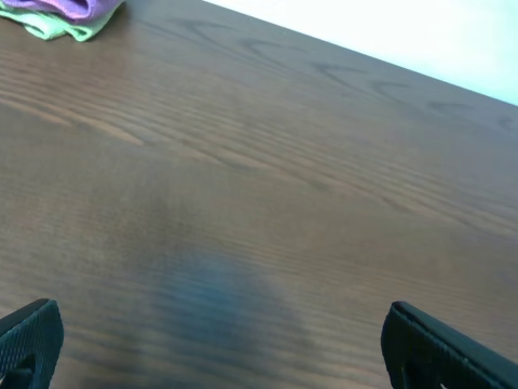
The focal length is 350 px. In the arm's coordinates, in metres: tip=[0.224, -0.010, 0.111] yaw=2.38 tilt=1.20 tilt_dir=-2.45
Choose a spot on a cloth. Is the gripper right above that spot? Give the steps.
Cloth: at (45, 25)
Spot straight below the gripper: below the picture
Gap right in the picture ≈ -0.153 m
Gap up in the picture ≈ 0.328 m
Picture right, in the arm's axes = (cos(yaw), sin(yaw)) = (cos(2.38), sin(2.38)) = (-0.724, 0.690)
Picture up, in the arm's axes = (-sin(yaw), cos(yaw)) = (-0.690, -0.724)
Move = gap right × picture right + gap up × picture up = -0.153 × (-0.724, 0.690) + 0.328 × (-0.690, -0.724) = (-0.116, -0.343) m
Target = tip + move = (0.224, -0.010) + (-0.116, -0.343) = (0.108, -0.353) m
Length of the move = √((-0.116)² + (-0.343)²) = 0.362 m
Lined up (within 0.02 m)? 0.362 ≥ 0.02, so no
